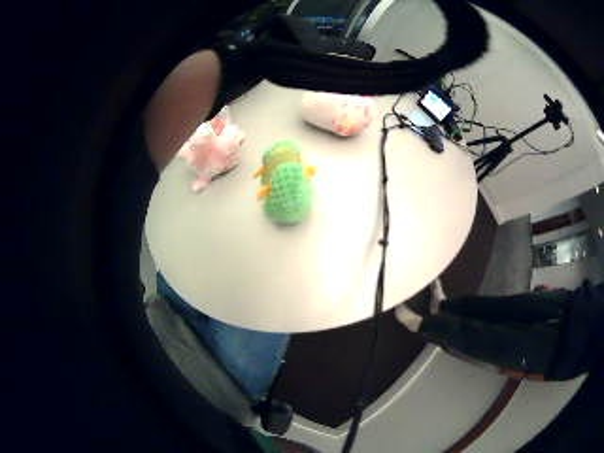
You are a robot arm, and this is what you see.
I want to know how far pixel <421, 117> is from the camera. 39.0 cm
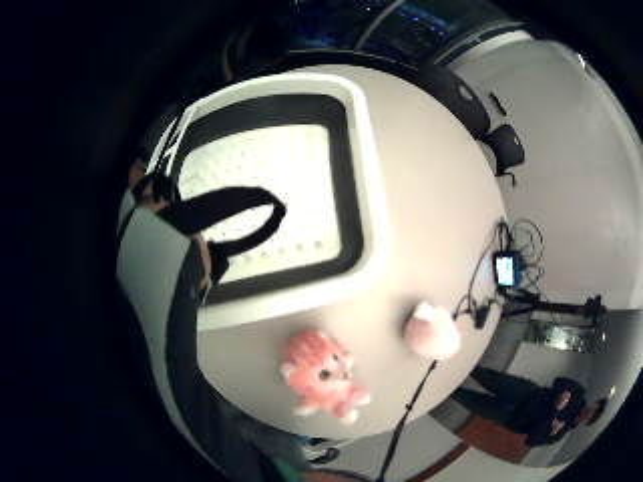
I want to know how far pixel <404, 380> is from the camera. 31.5 cm
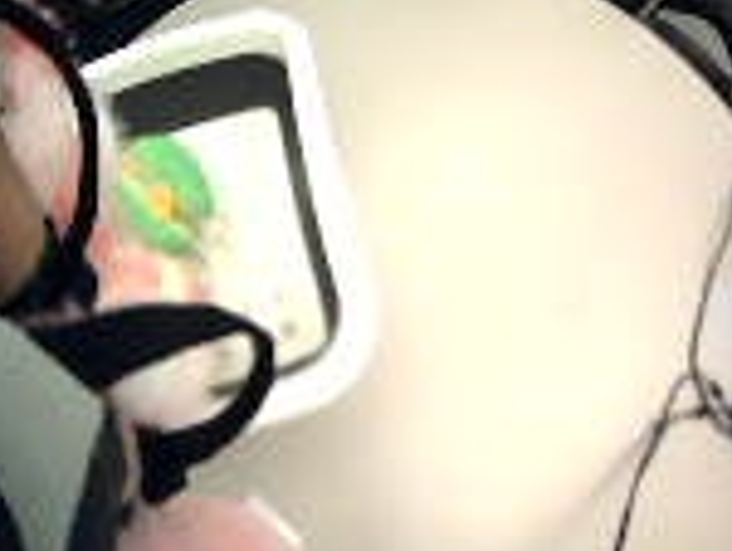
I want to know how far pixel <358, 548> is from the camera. 29.2 cm
